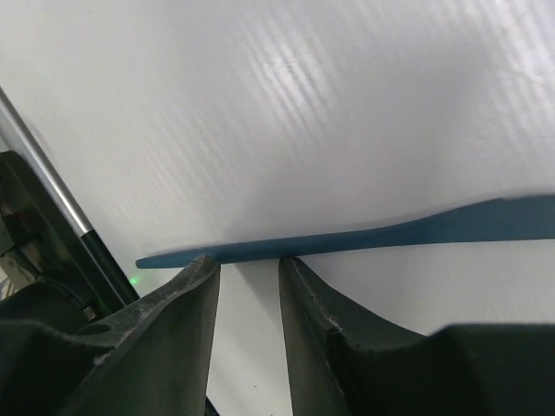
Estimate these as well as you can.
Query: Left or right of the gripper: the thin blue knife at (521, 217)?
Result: Right
